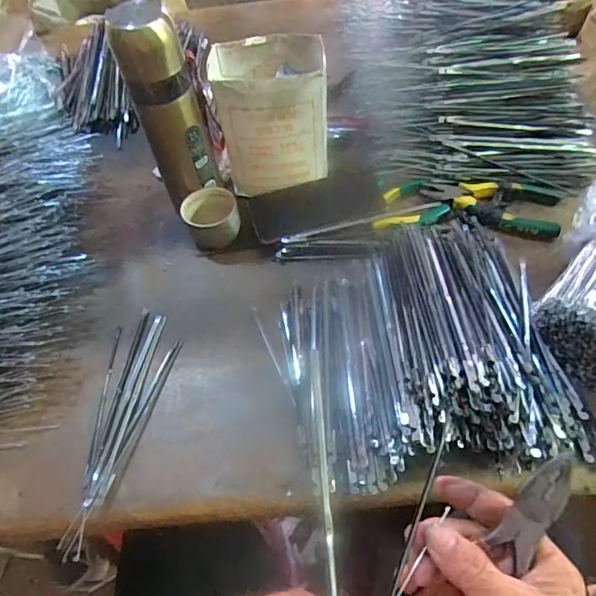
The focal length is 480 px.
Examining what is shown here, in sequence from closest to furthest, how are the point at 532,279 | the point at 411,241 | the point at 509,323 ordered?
the point at 509,323
the point at 411,241
the point at 532,279

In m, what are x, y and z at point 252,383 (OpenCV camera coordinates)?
(-0.044, 0.082, 0.467)

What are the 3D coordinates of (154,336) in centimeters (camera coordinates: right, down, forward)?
(-15.2, 4.1, 51.2)

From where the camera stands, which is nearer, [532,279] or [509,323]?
[509,323]

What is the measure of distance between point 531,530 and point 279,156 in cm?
43.3

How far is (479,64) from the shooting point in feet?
1.87

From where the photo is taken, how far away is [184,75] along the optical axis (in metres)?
0.47

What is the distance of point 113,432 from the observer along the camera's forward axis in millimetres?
454

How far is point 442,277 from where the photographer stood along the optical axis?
1.477ft

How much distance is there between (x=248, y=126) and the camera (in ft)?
1.71

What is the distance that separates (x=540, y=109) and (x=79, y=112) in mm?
622

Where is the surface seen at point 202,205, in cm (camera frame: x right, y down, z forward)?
(-11.3, -11.0, 57.4)

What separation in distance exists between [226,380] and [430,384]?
0.20 metres

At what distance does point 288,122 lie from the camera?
519mm

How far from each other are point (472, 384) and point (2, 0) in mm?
1339

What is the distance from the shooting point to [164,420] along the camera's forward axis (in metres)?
0.46

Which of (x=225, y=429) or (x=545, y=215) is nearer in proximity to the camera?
(x=225, y=429)

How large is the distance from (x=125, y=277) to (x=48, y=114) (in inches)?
12.53

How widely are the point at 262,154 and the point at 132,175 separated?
0.23 meters

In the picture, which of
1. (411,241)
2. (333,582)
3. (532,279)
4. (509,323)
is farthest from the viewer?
(532,279)

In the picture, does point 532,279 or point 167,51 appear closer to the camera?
point 167,51

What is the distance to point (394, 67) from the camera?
1.925 ft

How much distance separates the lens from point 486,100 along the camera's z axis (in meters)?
0.58
